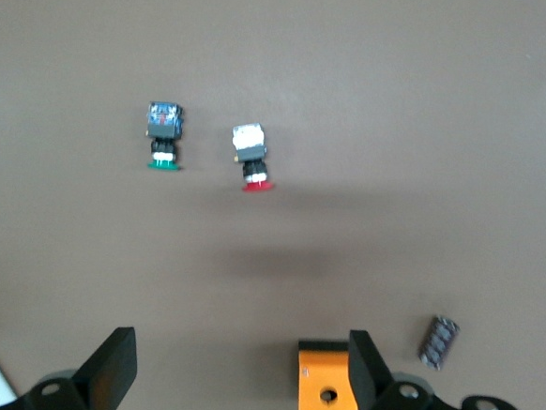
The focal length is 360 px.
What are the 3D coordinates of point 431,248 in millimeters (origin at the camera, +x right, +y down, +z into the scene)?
(204, 56, 468)

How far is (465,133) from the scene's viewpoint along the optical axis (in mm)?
443

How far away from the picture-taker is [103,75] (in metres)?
0.445

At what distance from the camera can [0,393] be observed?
1.671 ft

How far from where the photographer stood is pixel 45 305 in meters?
0.499

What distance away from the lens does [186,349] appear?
19.81 inches

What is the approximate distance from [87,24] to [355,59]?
0.326 metres

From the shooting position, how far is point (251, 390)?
1.676ft

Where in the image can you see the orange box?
[328, 393]

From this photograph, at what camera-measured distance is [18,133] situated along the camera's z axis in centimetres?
46.0

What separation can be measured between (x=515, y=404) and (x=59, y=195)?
683mm

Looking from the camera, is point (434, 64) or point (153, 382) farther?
point (153, 382)

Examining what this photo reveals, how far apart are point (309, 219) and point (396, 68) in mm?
209

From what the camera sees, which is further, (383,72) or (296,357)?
(296,357)

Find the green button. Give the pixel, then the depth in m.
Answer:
(162,141), 0.435 m

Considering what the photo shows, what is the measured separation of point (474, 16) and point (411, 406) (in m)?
0.466

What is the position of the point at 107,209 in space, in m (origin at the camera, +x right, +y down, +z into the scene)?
(-0.218, 0.006, 0.473)

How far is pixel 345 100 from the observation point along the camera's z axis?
0.441 metres
